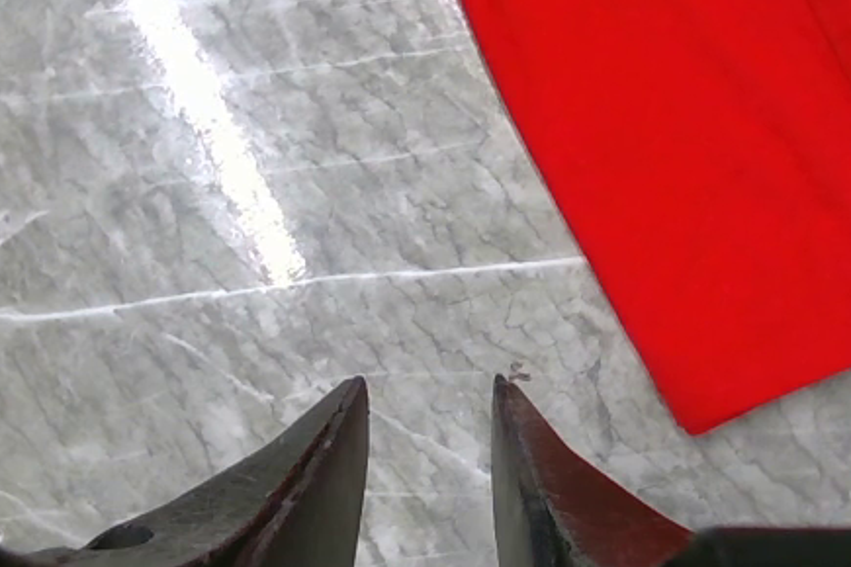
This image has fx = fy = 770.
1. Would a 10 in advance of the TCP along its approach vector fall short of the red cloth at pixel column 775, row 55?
no
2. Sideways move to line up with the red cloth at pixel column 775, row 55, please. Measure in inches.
4.2 in right
